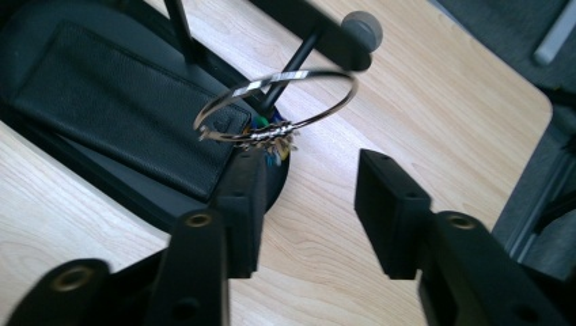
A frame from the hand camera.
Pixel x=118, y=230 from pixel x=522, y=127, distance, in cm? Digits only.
45.8
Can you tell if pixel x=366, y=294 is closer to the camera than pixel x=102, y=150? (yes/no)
no
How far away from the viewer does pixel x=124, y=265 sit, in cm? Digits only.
27.2
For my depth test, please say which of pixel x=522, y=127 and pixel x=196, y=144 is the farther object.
pixel x=522, y=127
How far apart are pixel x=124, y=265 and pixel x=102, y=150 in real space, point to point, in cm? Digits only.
10.8
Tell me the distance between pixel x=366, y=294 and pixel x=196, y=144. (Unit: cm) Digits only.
22.8
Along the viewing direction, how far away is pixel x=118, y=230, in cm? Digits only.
27.3
